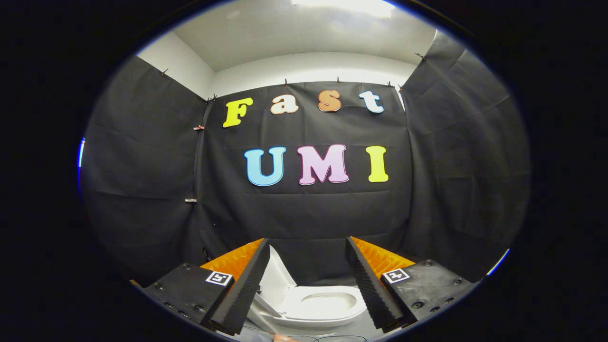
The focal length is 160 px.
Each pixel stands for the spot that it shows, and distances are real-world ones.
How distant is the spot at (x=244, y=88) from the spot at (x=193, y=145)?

It comes to 95.7 cm.

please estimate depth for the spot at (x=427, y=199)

About 89.9 cm from the camera.

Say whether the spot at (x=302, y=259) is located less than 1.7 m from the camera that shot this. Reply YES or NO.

YES.

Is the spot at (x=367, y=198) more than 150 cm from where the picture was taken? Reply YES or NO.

NO.

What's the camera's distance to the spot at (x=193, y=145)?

The spot at (x=193, y=145) sits about 114.4 cm away.

